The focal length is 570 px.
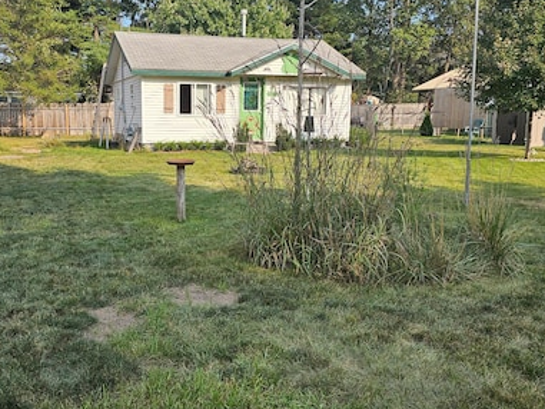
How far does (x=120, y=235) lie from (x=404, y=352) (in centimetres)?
379

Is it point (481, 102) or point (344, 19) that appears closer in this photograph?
point (481, 102)

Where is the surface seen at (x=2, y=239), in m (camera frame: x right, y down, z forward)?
(-2.93, 0.38, 5.97)

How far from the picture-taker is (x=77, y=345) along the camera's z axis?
336 centimetres

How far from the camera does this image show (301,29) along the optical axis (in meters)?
5.36

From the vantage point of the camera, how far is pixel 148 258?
17.8ft

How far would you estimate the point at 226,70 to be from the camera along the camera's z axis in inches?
738

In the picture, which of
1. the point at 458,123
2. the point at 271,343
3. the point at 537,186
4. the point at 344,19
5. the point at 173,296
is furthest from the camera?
the point at 344,19

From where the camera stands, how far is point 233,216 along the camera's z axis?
7450 mm

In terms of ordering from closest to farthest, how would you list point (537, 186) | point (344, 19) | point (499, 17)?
point (537, 186)
point (499, 17)
point (344, 19)

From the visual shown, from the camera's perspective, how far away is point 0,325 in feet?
11.9

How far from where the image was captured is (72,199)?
28.3 ft

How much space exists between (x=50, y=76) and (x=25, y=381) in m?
22.2

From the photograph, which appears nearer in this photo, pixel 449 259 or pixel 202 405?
pixel 202 405

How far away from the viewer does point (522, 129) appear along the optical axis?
21.4 m

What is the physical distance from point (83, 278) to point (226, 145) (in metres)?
1.90

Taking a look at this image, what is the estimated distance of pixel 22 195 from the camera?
895 centimetres

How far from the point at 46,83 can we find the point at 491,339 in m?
22.8

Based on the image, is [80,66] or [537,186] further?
[80,66]

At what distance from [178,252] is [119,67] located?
17.7m

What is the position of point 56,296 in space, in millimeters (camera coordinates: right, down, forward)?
(-1649, 704, 4243)

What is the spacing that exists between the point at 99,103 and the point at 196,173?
12.0m

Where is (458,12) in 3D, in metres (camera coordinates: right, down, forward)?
(10.95, -11.43, 35.44)
